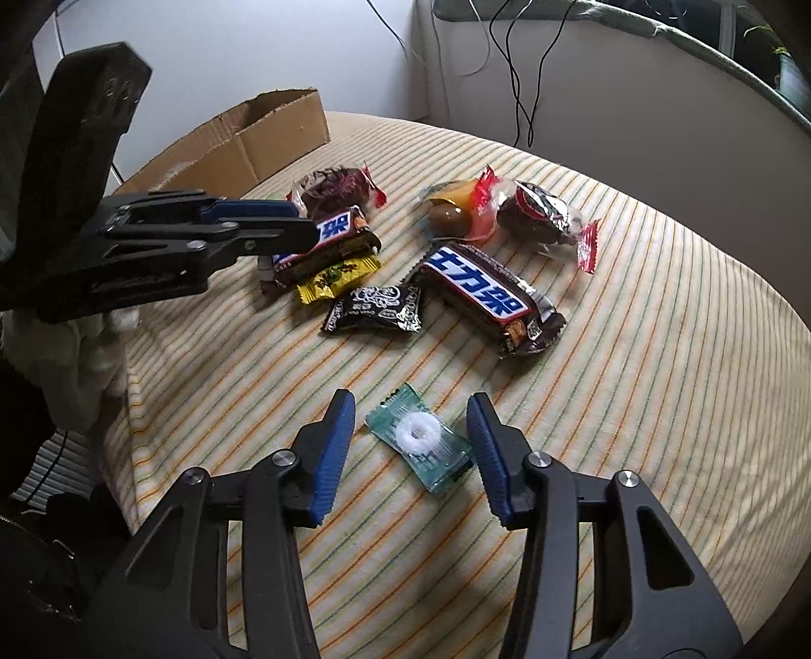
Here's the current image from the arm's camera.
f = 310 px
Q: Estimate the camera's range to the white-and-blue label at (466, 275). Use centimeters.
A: 14.3 centimeters
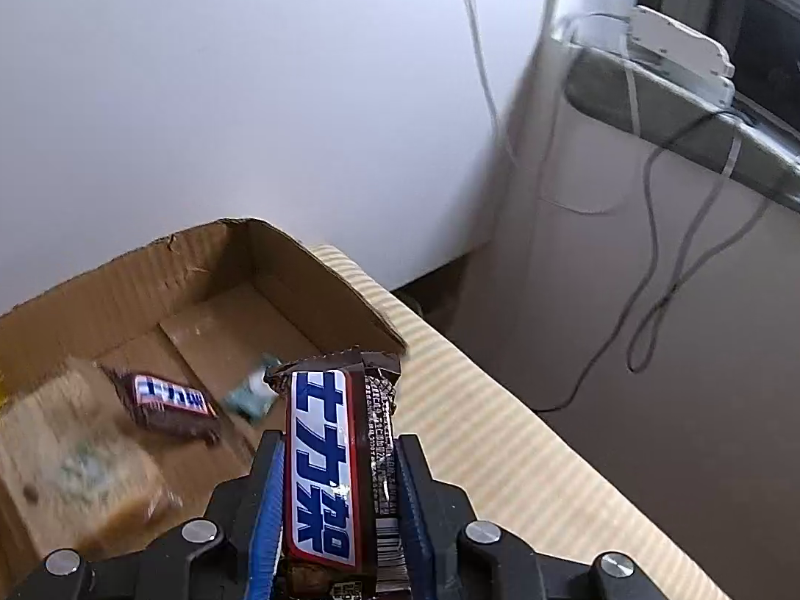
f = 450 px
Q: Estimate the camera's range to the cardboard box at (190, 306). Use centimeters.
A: 31.8 centimeters
